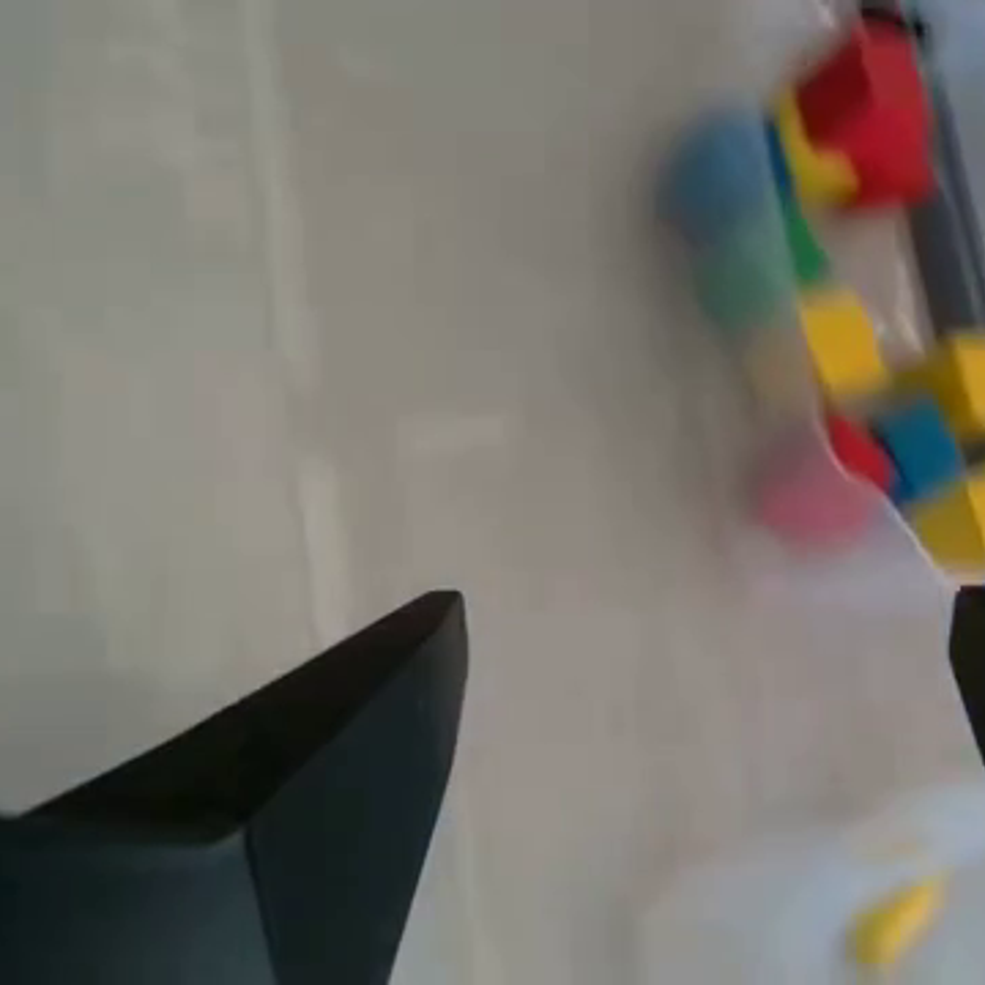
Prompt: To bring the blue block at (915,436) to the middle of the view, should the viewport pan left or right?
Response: Right.

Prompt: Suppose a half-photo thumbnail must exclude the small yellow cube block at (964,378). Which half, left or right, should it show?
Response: Left.

